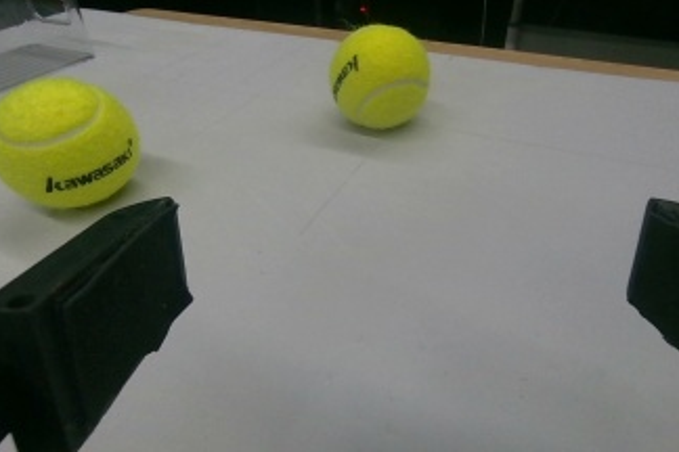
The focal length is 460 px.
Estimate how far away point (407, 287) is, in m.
0.193
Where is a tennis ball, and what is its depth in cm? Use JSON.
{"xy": [61, 141], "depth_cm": 20.7}
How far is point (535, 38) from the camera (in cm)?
142.8
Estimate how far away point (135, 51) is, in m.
0.451
